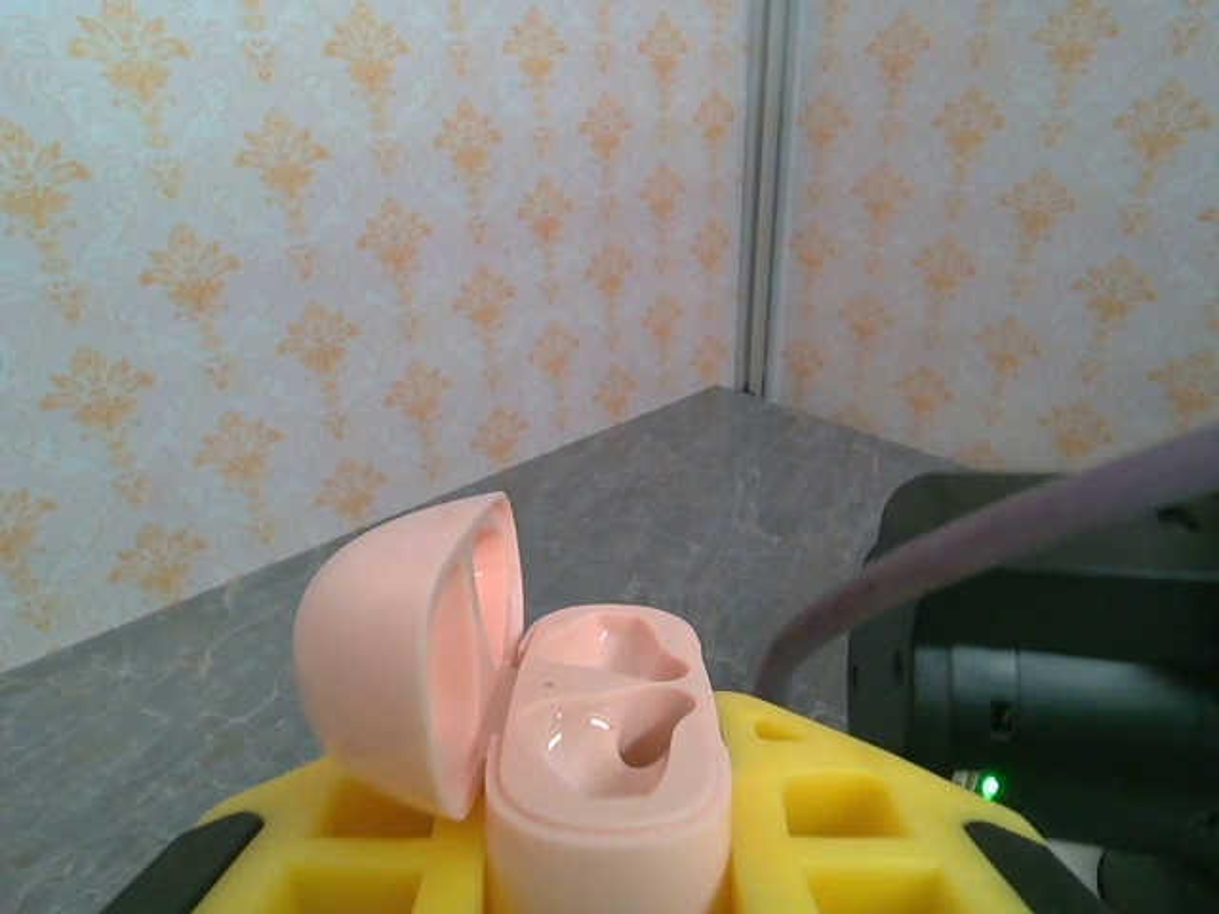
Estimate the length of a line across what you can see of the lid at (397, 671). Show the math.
True size ≈ 2.9 cm
Endpoints: (369, 786), (439, 505)
Apparent size = √((439 − 369)² + (786 − 505)²) = 290 px
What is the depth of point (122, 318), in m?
0.455
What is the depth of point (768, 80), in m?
0.734
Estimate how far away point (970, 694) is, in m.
0.126
